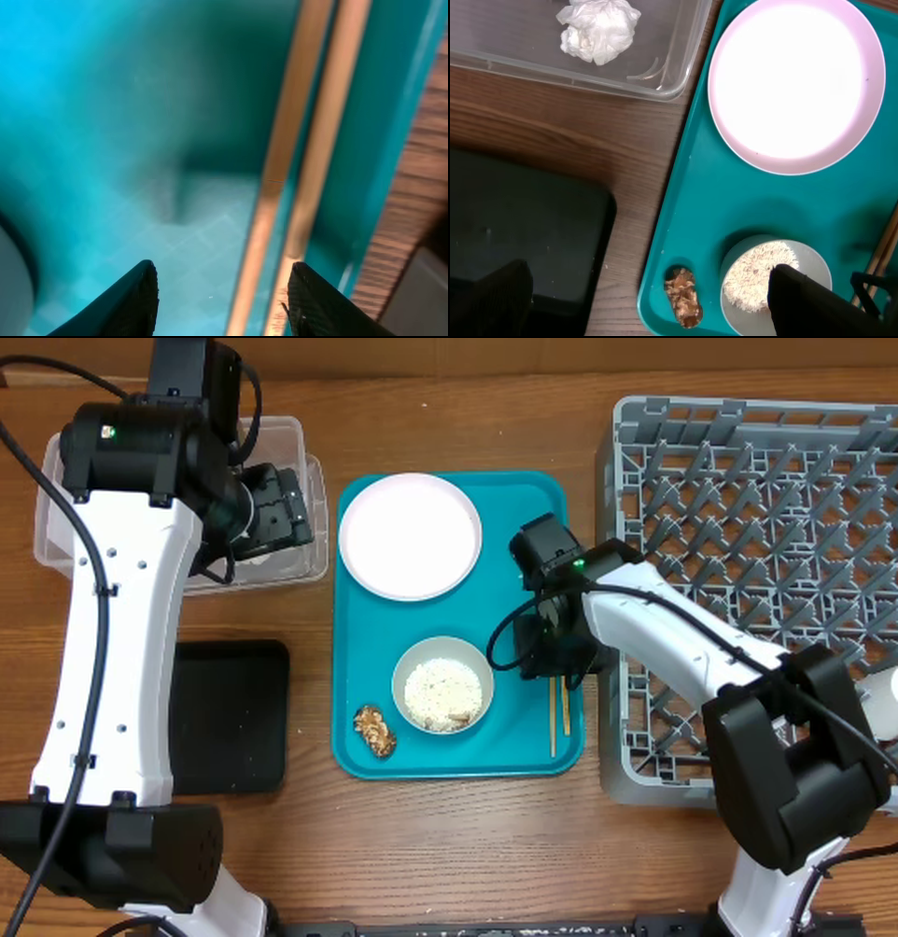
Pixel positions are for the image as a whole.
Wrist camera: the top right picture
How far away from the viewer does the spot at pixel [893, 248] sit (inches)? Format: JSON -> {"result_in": 15.1}
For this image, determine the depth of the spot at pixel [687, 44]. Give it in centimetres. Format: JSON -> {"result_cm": 31.9}
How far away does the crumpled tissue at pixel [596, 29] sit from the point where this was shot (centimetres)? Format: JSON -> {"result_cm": 27.0}
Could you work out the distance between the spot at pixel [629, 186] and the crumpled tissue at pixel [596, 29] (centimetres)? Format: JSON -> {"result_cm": 16.3}
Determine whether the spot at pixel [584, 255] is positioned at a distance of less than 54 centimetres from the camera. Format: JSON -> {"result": true}
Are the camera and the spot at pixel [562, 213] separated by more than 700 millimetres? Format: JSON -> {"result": false}
